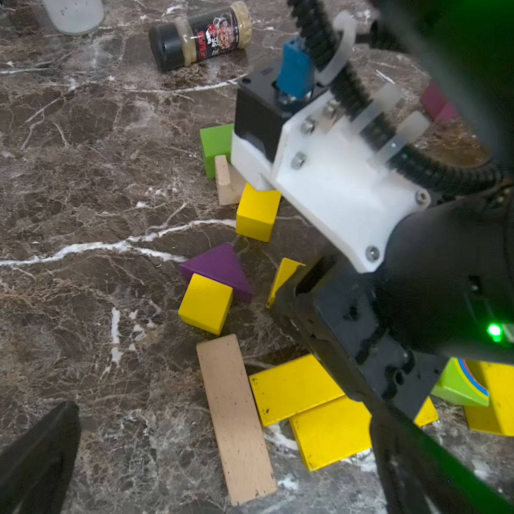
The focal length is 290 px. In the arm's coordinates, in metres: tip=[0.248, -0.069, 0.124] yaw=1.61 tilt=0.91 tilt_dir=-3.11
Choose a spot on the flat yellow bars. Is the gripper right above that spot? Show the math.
Flat yellow bars: at (328, 425)
Spot straight below the gripper: (223, 407)
Error right in the image ≈ 0.067 m
Error up in the image ≈ -0.010 m
Image right, in the arm's axes = (cos(yaw), sin(yaw)) = (cos(1.61), sin(1.61)) = (-0.039, 0.999)
Image up, in the arm's axes = (-sin(yaw), cos(yaw)) = (-0.999, -0.039)
Move = error right * image right + error up * image up = 0.067 * (-0.039, 0.999) + (-0.010) * (-0.999, -0.039) = (0.007, 0.067) m
Goal = tip + move = (0.248, -0.069) + (0.007, 0.067) = (0.255, -0.002) m
Distance to move = sqrt(0.007^2 + 0.067^2) = 0.067 m
Lined up (within 0.02 m)? 0.067 >= 0.02, so no
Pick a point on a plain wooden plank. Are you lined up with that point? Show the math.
Plain wooden plank: at (234, 417)
Spot straight below the gripper: (223, 407)
Error right in the image ≈ 0.008 m
Error up in the image ≈ -0.005 m
Image right, in the arm's axes = (cos(yaw), sin(yaw)) = (cos(1.61), sin(1.61)) = (-0.039, 0.999)
Image up, in the arm's axes = (-sin(yaw), cos(yaw)) = (-0.999, -0.039)
Move = error right * image right + error up * image up = 0.008 * (-0.039, 0.999) + (-0.005) * (-0.999, -0.039) = (0.005, 0.008) m
Goal = tip + move = (0.248, -0.069) + (0.005, 0.008) = (0.253, -0.061) m
Distance to move = sqrt(0.005^2 + 0.008^2) = 0.009 m
Lined up (within 0.02 m)? 0.009 < 0.02, so yes
